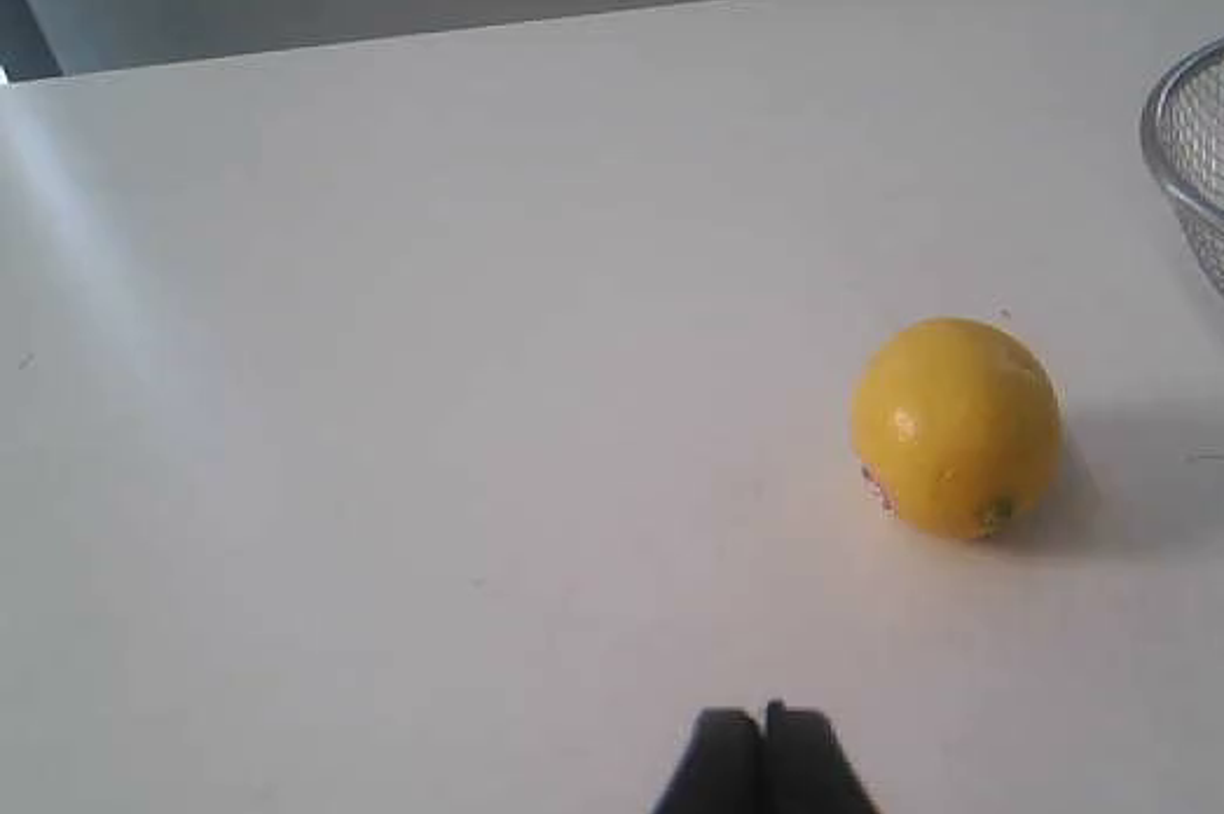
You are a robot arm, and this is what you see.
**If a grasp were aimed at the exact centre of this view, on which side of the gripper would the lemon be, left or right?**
right

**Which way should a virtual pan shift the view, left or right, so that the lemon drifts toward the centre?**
right

